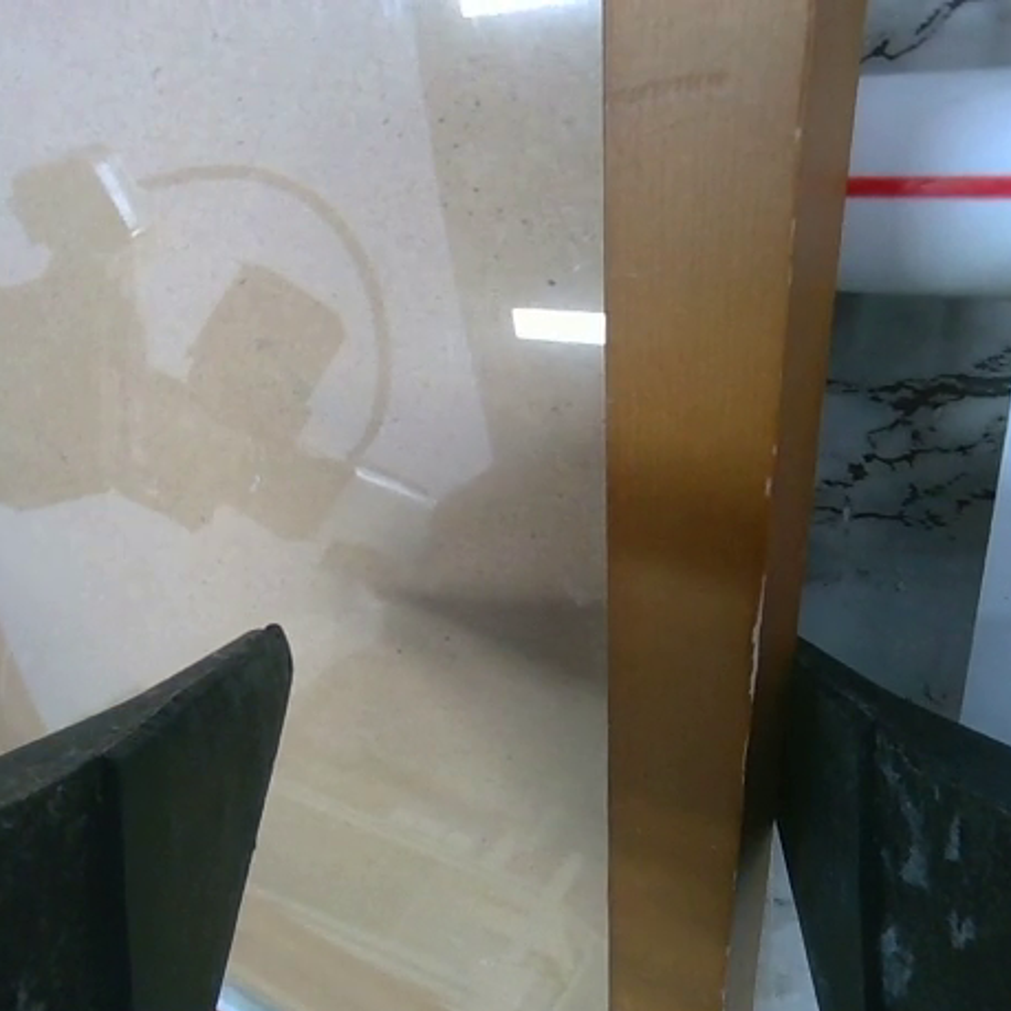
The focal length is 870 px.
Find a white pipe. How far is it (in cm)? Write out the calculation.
Position in the image: (950, 153)
Edges: (937, 293), (960, 74)
Apparent span = sqrt((960 - 937)^2 + (293 - 74)^2) = 220 px
Actual span: about 2.2 cm
Distance from the camera = focal length * actual span / apparent span = 870 * 2.2 / 220 = 8.7 cm
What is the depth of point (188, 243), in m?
0.168
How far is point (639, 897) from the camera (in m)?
0.129
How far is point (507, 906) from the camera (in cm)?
20.5
